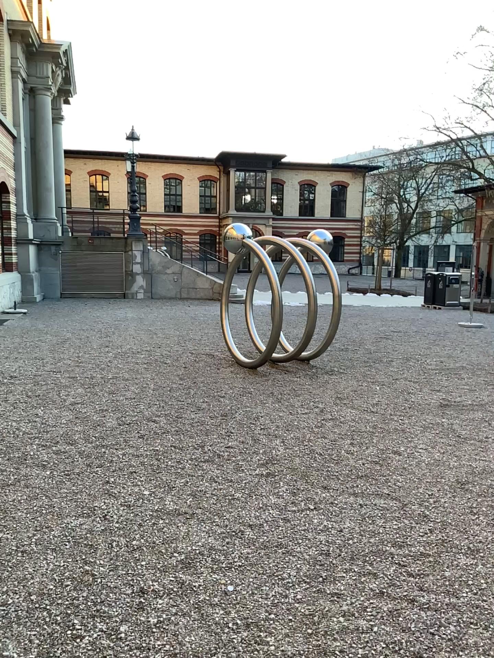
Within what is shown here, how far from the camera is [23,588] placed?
2.66 meters

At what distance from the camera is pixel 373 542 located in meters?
3.18

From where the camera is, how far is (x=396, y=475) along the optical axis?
164 inches

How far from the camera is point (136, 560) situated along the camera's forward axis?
291 cm

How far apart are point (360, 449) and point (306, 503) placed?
1.14m

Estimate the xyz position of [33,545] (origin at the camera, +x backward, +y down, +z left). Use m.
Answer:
(-3.06, 1.26, 1.19)

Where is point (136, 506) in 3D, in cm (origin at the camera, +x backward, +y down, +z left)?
(-353, 120, 71)

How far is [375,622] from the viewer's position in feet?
8.12

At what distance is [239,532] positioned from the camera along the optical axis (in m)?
3.25

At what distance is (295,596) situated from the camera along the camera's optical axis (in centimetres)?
266

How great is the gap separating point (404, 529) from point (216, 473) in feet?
4.70

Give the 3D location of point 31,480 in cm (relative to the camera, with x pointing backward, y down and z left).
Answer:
(-388, 113, 153)

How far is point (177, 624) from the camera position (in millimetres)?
2426

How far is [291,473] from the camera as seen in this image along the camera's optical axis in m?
4.17

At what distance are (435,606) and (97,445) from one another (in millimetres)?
2934
